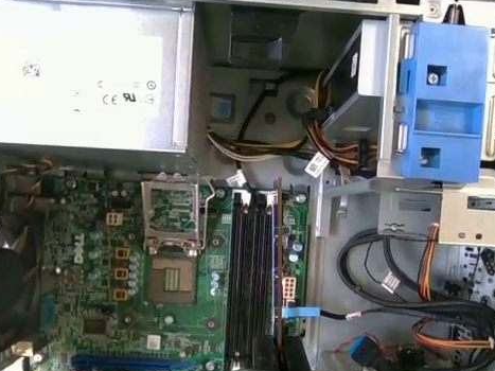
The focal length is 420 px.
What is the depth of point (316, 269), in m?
0.394
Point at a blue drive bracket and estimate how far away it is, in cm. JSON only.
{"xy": [439, 100], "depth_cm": 22.0}
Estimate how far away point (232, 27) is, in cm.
22.8
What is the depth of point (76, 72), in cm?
22.5
